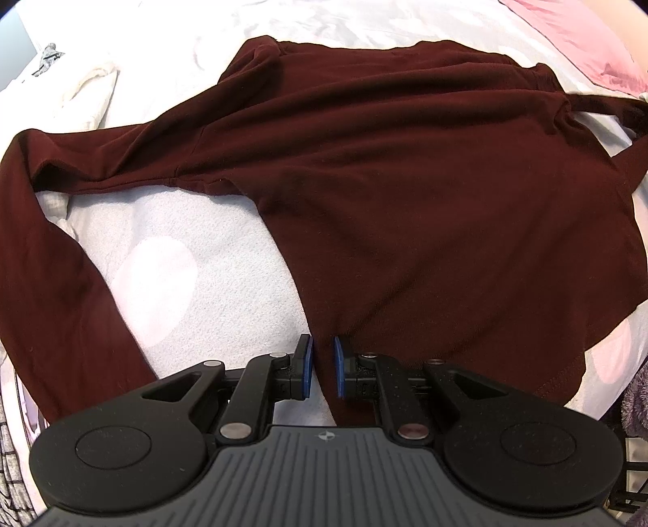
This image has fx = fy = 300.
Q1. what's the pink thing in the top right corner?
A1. looks like a pillow or cushion

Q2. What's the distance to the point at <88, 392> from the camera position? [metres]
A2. 0.133

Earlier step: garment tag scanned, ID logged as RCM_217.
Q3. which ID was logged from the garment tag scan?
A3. The garment tag ID was logged as RCM_217.

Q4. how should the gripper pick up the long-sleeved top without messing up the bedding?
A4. Pinch just the top's fabric near an edge and lift slowly so the sheet underneath doesn't come with it.

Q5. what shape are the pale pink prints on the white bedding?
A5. round spots

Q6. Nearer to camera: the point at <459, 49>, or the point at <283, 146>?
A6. point at <283, 146>

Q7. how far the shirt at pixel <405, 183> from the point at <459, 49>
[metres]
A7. 0.258

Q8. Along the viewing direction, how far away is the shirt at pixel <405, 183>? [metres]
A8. 0.192

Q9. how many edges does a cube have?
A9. 12 edges

